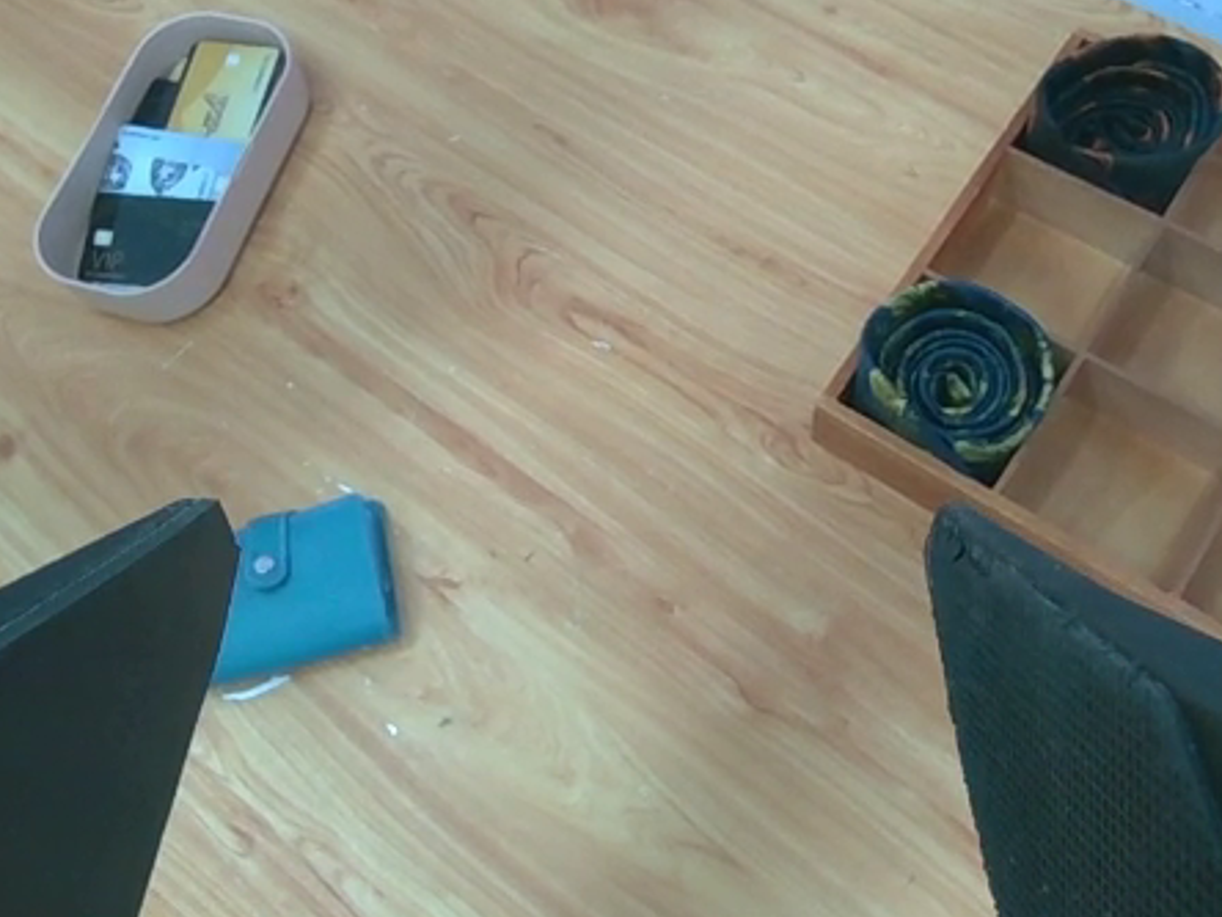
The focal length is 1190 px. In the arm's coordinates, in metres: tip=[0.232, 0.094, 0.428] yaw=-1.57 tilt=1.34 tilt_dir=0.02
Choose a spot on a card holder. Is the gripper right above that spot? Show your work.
Card holder: at (312, 609)
Where the gripper would land: (690, 839)
Gap right in the picture ≈ -0.175 m
Gap up in the picture ≈ 0.099 m
Picture right, in the arm's axes = (cos(yaw), sin(yaw)) = (cos(-1.57), sin(-1.57)) = (0.001, -1.000)
Picture up, in the arm's axes = (-sin(yaw), cos(yaw)) = (1.000, 0.001)
Move = gap right × picture right + gap up × picture up = -0.175 × (0.001, -1.000) + 0.099 × (1.000, 0.001) = (0.099, 0.175) m
New position = tip + move = (0.232, 0.094) + (0.099, 0.175) = (0.331, 0.269) m
Length of the move = √(0.099² + 0.175²) = 0.201 m
Lined up (within 0.02 m)? 0.201 ≥ 0.02, so no
